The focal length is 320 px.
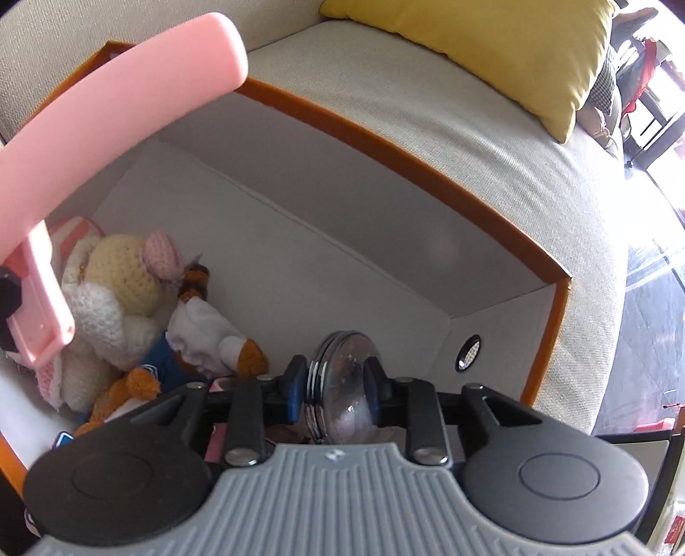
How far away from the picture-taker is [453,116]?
1.022ft

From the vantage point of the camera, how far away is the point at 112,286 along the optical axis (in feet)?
0.429

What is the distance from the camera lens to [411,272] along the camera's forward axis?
203mm

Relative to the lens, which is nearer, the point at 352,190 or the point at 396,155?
the point at 396,155

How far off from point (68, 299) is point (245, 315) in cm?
11.7

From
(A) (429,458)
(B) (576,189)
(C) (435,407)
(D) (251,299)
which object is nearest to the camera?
(A) (429,458)

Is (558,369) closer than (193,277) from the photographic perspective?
No

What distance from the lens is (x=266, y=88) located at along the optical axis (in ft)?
0.388

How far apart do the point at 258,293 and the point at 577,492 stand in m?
0.204

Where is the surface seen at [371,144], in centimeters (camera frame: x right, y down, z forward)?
(1.3, -5.9, 12.1)

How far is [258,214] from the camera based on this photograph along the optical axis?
22.8 centimetres

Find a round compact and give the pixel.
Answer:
(343, 377)

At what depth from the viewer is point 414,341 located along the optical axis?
0.705 ft

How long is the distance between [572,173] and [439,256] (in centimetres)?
34.5

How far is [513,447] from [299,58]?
0.443 metres

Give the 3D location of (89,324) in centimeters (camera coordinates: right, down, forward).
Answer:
(-12.1, 1.8, 11.9)

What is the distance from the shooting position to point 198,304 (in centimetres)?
15.1

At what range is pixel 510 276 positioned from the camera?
0.443ft
